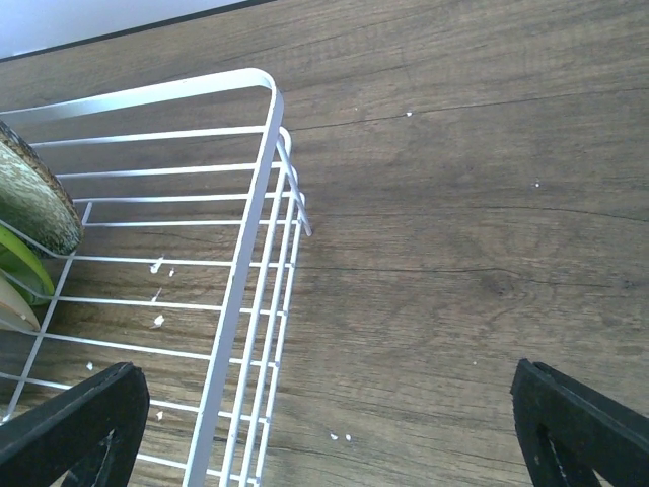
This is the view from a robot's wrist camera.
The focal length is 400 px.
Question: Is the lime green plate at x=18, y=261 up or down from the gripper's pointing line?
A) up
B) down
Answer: B) down

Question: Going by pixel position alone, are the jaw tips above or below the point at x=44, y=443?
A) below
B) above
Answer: B) above

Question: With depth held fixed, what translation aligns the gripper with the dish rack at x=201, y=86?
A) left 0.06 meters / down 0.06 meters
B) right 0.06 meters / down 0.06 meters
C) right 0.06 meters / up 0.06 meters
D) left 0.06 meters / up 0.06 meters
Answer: D) left 0.06 meters / up 0.06 meters

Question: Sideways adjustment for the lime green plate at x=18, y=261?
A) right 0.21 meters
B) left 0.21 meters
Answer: B) left 0.21 meters

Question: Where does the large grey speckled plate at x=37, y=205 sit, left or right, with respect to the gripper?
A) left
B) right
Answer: A) left

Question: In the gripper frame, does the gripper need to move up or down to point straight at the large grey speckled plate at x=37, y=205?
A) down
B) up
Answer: A) down

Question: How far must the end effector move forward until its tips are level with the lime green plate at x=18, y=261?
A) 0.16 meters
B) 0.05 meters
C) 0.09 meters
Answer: A) 0.16 meters

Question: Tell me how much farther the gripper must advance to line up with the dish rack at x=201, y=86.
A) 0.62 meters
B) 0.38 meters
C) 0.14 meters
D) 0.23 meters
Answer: C) 0.14 meters

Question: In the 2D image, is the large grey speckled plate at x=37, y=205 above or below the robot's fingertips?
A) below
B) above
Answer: B) above

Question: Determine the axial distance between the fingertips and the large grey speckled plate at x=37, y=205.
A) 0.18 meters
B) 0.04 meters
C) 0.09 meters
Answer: A) 0.18 meters

